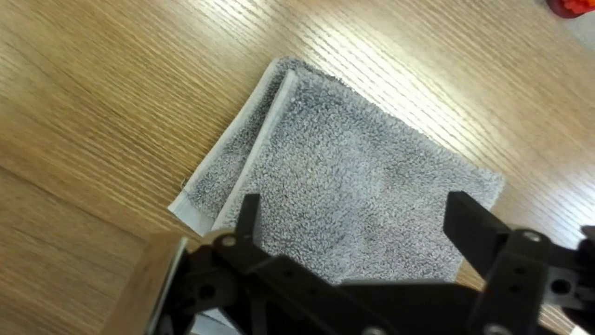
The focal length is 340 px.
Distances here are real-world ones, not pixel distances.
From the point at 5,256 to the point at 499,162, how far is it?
350 millimetres

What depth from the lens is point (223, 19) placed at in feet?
0.73

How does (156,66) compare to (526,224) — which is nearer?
(156,66)

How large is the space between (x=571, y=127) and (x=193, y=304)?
0.969ft

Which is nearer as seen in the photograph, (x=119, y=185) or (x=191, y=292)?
(x=191, y=292)

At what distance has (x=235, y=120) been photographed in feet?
0.75

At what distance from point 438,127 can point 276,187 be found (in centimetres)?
12.5

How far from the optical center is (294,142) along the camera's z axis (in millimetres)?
237

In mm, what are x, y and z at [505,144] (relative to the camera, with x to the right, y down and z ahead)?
(153, -18, 255)

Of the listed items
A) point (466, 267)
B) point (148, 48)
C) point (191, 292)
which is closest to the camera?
point (191, 292)

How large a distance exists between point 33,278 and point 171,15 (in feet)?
0.65

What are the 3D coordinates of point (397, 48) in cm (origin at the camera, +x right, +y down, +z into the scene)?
(6.9, -8.4, 23.8)

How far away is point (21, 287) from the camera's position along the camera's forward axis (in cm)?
22.8

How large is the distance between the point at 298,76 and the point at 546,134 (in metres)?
0.19

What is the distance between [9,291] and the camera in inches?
8.93

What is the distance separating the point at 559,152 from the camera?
0.26 metres

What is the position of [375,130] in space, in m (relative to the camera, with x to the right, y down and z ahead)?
(0.054, -0.028, 0.242)

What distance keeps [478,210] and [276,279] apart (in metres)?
0.09

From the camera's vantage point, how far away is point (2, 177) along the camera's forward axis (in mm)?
220

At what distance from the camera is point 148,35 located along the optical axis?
0.719ft

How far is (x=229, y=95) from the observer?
0.23 metres

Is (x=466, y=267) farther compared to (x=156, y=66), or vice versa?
(x=466, y=267)

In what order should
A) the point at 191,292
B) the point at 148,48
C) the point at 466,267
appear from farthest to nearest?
the point at 466,267
the point at 148,48
the point at 191,292
